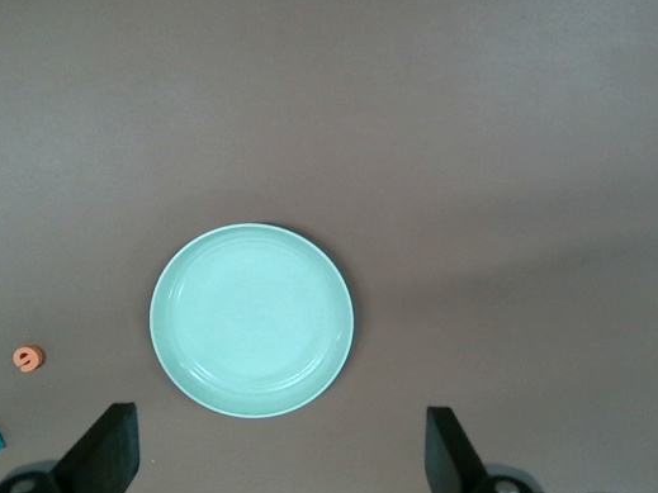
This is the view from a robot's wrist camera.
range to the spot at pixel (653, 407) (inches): 21.0
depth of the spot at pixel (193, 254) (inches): 18.5
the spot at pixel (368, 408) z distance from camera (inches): 20.6
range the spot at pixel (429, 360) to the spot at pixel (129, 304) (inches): 12.3
